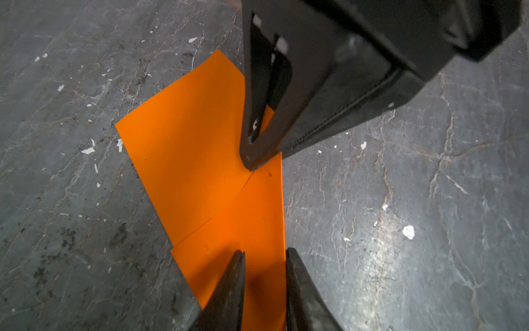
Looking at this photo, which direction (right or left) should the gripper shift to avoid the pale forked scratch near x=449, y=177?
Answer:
left
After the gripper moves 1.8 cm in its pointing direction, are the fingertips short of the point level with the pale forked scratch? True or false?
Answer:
true
